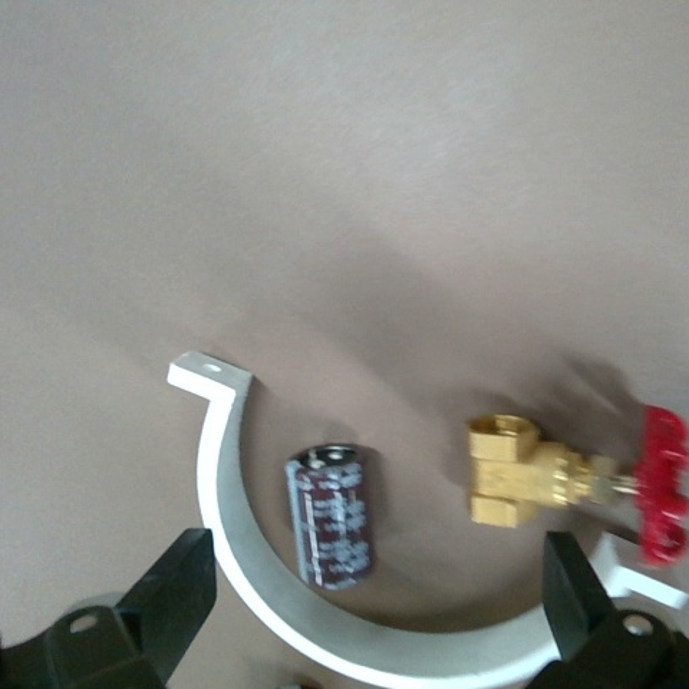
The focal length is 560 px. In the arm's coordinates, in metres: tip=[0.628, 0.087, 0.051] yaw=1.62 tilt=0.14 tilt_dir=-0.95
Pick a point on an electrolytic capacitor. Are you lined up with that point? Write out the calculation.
Electrolytic capacitor: pixel (329, 516)
Going straight down, the gripper lands at: (404, 482)
Error right in the image ≈ -0.024 m
Error up in the image ≈ -0.003 m
Image right, in the arm's axes = (cos(yaw), sin(yaw)) = (cos(1.62), sin(1.62)) = (-0.049, 0.999)
Image up, in the arm's axes = (-sin(yaw), cos(yaw)) = (-0.999, -0.049)
Move = error right × image right + error up × image up = -0.024 × (-0.049, 0.999) + (-0.003) × (-0.999, -0.049) = (0.004, -0.024) m
Target = tip + move = (0.628, 0.087) + (0.004, -0.024) = (0.632, 0.063) m
Length of the move = √(0.004² + (-0.024)²) = 0.024 m
Lined up (within 0.02 m)? 0.024 ≥ 0.02, so no
